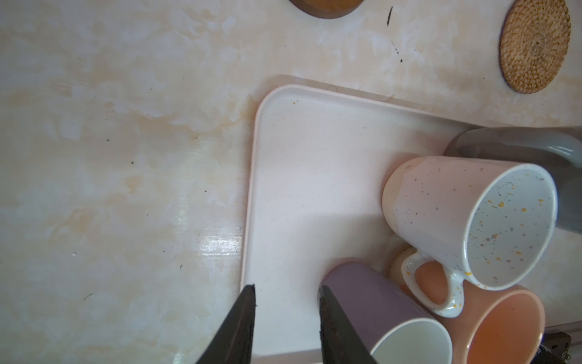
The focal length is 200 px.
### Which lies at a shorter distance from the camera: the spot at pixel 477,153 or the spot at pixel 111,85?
the spot at pixel 111,85

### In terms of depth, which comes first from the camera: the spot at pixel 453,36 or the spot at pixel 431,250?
the spot at pixel 431,250

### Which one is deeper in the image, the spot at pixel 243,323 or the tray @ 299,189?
the tray @ 299,189

